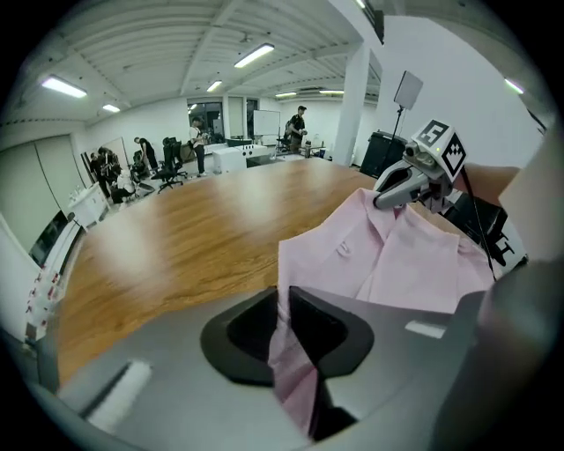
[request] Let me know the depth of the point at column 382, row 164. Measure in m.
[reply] 1.420 m
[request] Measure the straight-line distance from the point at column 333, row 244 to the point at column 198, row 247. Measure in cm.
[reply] 19.6 cm
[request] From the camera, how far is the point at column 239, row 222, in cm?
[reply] 23.1 cm
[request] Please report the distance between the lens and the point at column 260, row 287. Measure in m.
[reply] 0.144 m
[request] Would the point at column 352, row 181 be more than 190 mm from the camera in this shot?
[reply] Yes
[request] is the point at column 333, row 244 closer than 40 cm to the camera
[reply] Yes
